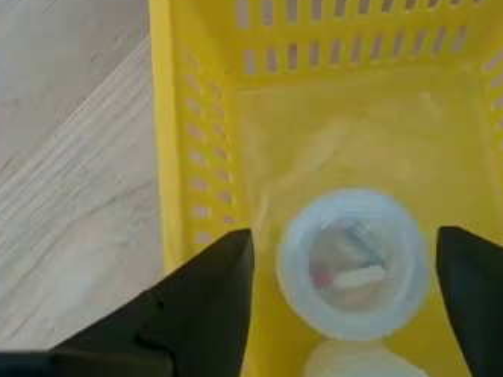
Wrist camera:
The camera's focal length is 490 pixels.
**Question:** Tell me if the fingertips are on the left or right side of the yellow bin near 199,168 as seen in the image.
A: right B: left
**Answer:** A

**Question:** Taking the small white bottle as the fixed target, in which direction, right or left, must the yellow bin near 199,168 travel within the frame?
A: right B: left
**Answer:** A

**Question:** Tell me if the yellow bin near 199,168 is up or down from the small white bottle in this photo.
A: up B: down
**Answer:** A

